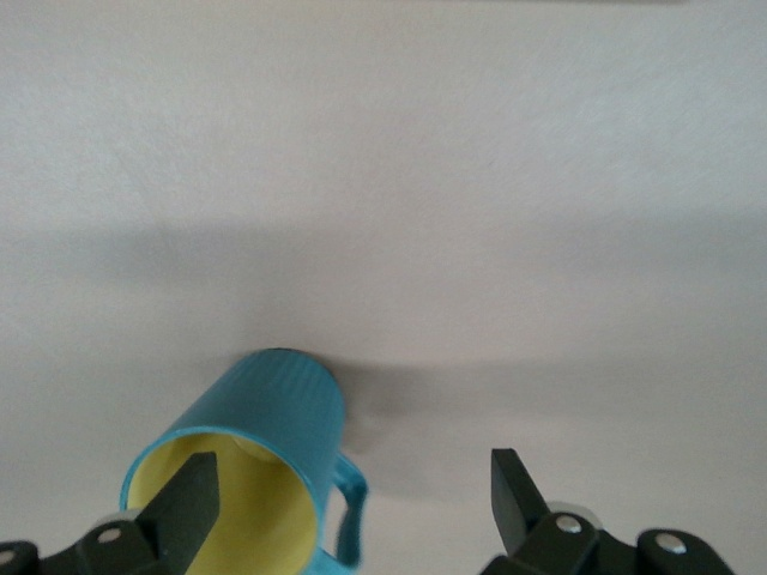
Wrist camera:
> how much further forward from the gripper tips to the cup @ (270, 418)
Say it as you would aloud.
three centimetres
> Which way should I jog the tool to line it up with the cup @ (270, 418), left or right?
left
